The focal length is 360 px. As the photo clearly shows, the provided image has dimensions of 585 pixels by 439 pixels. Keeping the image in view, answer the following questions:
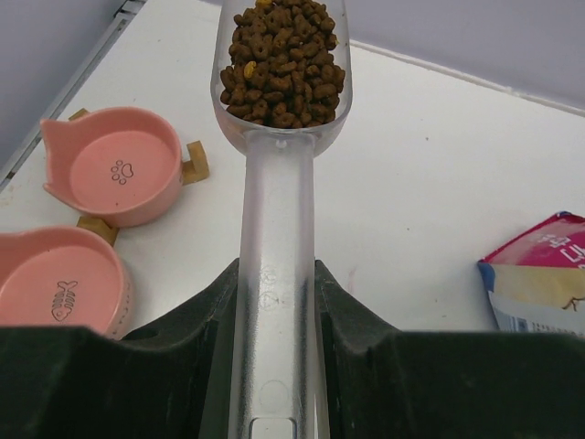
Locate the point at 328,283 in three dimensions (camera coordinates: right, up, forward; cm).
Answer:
(1.1, -1.9, 11.5)

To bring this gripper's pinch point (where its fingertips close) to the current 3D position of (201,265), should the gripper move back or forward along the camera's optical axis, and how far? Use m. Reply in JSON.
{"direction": "forward", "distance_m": 0.224}

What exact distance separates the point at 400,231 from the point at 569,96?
0.38m

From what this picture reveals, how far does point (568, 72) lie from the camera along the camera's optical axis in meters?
0.51

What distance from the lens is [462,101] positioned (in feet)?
1.70

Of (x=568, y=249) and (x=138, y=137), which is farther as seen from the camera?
(x=138, y=137)

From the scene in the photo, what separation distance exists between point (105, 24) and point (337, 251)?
0.49 meters

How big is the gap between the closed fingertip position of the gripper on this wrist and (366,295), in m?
0.25

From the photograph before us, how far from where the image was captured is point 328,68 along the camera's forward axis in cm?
14.8

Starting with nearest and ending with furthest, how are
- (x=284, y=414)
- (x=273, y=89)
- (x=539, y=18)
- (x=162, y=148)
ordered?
(x=284, y=414)
(x=273, y=89)
(x=162, y=148)
(x=539, y=18)

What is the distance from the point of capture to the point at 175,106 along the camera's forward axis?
0.46m

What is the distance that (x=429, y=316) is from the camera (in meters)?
0.38

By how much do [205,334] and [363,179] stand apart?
14.92 inches

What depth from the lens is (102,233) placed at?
1.143 feet

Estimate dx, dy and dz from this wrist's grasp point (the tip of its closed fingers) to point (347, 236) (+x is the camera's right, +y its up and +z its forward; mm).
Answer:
(66, 5, 257)

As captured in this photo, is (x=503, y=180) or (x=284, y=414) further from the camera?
(x=503, y=180)

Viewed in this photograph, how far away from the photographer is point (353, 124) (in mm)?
475

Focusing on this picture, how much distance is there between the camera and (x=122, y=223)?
1.176 feet

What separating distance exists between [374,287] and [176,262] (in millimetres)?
211

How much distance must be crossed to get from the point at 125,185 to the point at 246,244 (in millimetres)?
302

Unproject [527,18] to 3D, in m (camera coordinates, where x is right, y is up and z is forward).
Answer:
(0.302, 0.266, 0.459)

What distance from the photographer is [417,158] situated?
46.3cm

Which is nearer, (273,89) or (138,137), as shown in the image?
(273,89)

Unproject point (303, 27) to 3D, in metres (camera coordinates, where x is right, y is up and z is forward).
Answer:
(0.003, 0.083, 0.151)

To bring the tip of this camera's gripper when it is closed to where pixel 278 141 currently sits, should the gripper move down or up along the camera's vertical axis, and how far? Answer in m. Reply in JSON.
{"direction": "up", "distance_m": 0.050}

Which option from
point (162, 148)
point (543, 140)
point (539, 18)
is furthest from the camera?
point (543, 140)
